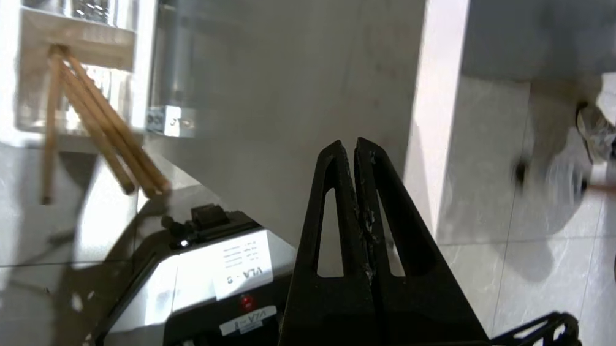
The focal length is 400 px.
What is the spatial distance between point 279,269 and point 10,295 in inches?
19.60

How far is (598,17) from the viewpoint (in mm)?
671

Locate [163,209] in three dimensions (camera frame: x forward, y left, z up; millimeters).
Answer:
(828, 292, -76)

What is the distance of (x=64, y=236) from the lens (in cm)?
76.4

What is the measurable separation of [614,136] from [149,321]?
157.6 centimetres

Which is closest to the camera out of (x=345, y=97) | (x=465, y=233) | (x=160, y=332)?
(x=345, y=97)

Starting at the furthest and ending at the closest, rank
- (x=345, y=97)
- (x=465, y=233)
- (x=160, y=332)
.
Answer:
(x=465, y=233) > (x=160, y=332) > (x=345, y=97)

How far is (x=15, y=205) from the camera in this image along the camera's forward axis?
0.731m

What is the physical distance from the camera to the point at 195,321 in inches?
25.21

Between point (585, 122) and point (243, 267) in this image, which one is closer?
point (243, 267)

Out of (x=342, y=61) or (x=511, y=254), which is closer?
(x=342, y=61)

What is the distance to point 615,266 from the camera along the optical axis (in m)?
1.735

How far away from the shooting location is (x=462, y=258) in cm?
129.7

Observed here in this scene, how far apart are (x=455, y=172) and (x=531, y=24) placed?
547mm

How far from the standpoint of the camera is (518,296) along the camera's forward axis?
148.1 centimetres

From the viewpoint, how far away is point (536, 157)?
134.5 centimetres

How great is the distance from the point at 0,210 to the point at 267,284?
1.613 feet

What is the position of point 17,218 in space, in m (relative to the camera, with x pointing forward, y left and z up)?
(0.733, 0.518, -0.081)

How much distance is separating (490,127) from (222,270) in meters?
0.950

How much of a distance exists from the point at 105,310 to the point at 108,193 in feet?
0.802

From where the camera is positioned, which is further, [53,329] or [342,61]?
[53,329]

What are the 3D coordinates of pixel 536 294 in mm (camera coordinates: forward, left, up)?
(1530, -886, -474)

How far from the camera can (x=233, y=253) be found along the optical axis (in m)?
0.647
